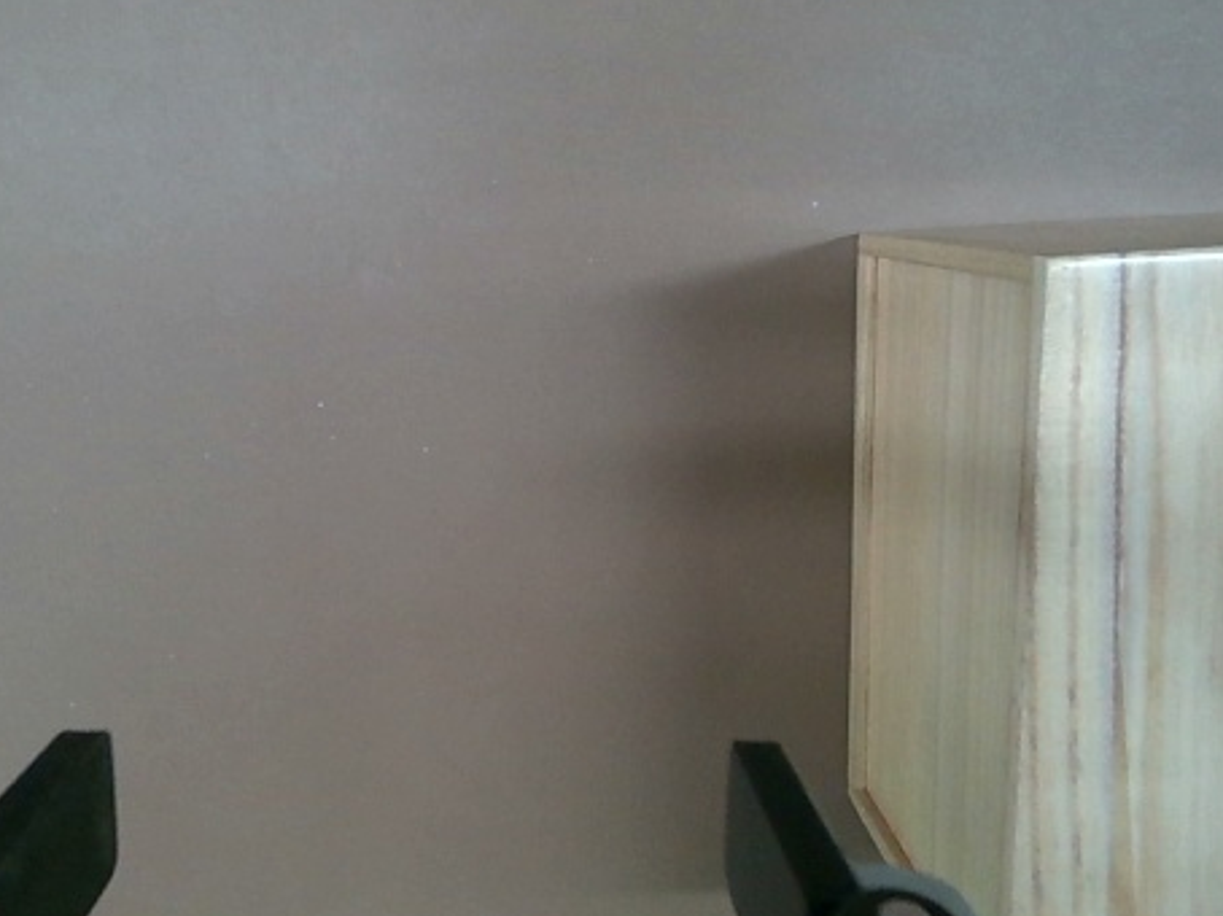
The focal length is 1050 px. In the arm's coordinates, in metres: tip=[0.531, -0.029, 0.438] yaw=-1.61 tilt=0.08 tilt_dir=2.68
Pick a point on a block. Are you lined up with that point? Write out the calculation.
Block: at (1100, 585)
Where the gripper would land: (494, 393)
Gap right in the picture ≈ 0.237 m
Gap up in the picture ≈ -0.048 m
Picture right, in the arm's axes = (cos(yaw), sin(yaw)) = (cos(-1.61), sin(-1.61)) = (-0.039, -0.999)
Picture up, in the arm's axes = (-sin(yaw), cos(yaw)) = (0.999, -0.039)
Move = gap right × picture right + gap up × picture up = 0.237 × (-0.039, -0.999) + (-0.048) × (0.999, -0.039) = (-0.057, -0.235) m
Goal = tip + move = (0.531, -0.029) + (-0.057, -0.235) = (0.474, -0.264) m
Length of the move = √((-0.057)² + (-0.235)²) = 0.242 m
Lined up (within 0.02 m)? 0.242 ≥ 0.02, so no
